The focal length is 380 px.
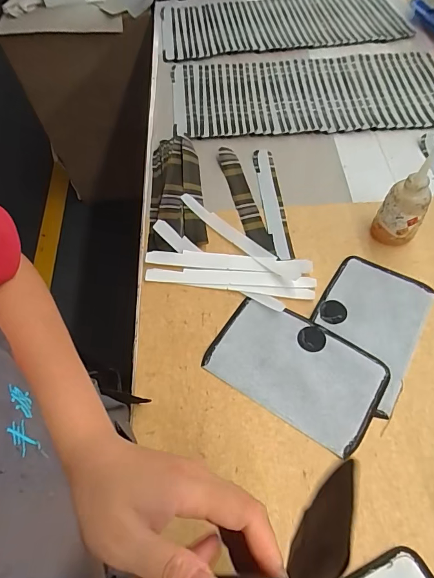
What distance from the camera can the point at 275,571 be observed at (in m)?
0.192

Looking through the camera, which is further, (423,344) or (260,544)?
(423,344)

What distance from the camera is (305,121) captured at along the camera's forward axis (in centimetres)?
74.8

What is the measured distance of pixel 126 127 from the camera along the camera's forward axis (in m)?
1.329

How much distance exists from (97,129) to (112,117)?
3.49 inches

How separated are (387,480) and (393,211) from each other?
0.358 metres

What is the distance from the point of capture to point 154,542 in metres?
0.186

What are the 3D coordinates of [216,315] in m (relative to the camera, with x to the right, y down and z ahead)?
(-0.001, 0.038, 0.564)

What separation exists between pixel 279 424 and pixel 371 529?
0.473 ft

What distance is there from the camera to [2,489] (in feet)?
0.557

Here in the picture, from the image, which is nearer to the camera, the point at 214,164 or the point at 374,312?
the point at 374,312

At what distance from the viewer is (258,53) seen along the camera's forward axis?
0.871 m

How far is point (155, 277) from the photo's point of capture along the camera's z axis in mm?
600

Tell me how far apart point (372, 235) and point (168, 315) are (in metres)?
0.350

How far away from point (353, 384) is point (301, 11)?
3.200 ft

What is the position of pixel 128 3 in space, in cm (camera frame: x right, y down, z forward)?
(-24.1, -77.5, 104.3)

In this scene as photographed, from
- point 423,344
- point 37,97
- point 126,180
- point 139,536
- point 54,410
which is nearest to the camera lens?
point 139,536

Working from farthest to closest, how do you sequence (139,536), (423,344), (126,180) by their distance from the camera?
(126,180) > (423,344) > (139,536)

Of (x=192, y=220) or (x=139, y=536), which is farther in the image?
(x=192, y=220)

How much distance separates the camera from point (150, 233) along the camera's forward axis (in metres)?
0.625

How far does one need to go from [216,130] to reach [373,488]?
2.267 ft

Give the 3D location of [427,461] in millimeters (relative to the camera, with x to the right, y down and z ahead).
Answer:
(249, 204, 455)

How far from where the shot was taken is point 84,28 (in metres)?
1.058
